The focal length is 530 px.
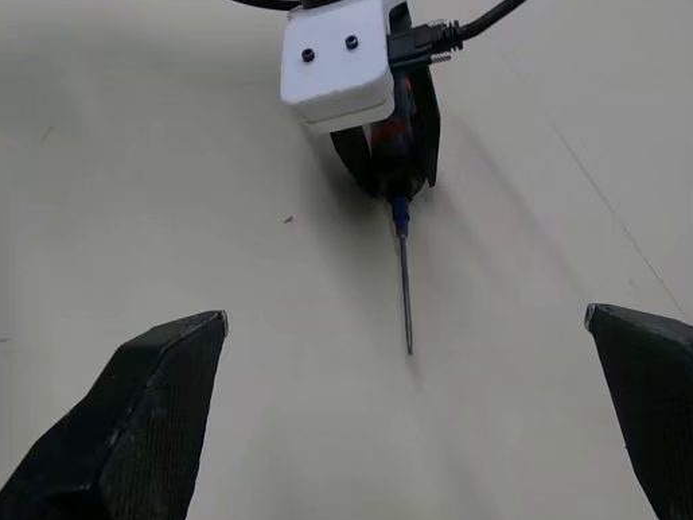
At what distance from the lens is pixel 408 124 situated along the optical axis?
0.303 metres

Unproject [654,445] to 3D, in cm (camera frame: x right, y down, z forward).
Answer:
(4.6, 2.8, 7.7)

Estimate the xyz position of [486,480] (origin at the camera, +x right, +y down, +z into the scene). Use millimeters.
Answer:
(69, 108, 255)

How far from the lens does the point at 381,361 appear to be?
0.280m

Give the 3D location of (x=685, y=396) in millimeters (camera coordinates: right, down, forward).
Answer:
(46, 18, 70)

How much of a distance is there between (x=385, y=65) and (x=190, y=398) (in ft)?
0.508

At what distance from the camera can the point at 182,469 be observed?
0.253 ft

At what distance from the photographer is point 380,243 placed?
0.320 meters

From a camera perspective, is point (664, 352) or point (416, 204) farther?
point (416, 204)

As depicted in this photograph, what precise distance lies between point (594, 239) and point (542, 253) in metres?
0.044

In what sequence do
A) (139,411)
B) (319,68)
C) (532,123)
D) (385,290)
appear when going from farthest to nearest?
1. (532,123)
2. (385,290)
3. (319,68)
4. (139,411)

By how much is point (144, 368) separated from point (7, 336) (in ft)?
0.765

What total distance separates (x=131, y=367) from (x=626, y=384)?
77mm

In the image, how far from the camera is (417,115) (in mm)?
291

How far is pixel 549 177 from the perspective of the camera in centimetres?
37.7

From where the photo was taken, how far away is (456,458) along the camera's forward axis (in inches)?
10.20

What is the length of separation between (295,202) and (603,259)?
0.204 metres

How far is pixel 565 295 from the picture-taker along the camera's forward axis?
32.5 centimetres

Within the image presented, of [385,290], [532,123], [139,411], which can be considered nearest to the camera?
[139,411]

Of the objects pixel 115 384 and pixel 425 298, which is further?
pixel 425 298

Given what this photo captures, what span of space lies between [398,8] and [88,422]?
0.225 metres

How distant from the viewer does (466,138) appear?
38.1 centimetres
